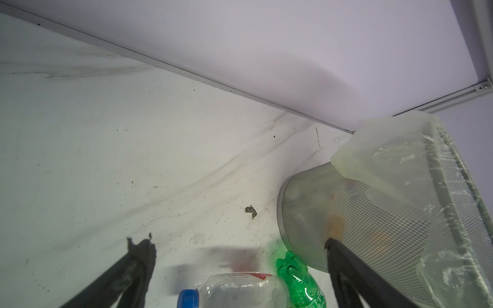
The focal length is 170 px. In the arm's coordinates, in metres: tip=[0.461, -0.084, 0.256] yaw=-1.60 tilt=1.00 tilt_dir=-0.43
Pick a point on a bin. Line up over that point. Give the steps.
Bin: pixel (359, 213)
Spot straight below the gripper: (165, 239)
Error right in the picture ≈ 0.240 m
Error up in the picture ≈ 0.034 m
Picture right, in the arm's axes = (cos(yaw), sin(yaw)) = (cos(-1.60), sin(-1.60)) = (-0.029, -1.000)
Picture up, in the arm's axes = (-sin(yaw), cos(yaw)) = (1.000, -0.029)
Move = error right × picture right + error up × picture up = 0.240 × (-0.029, -1.000) + 0.034 × (1.000, -0.029) = (0.027, -0.241) m
Goal = tip + move = (0.461, -0.084) + (0.027, -0.241) = (0.488, -0.325) m
Distance to move = √(0.027² + (-0.241)²) = 0.243 m
Lined up before the move (within 0.02 m)? 0.243 ≥ 0.02, so no
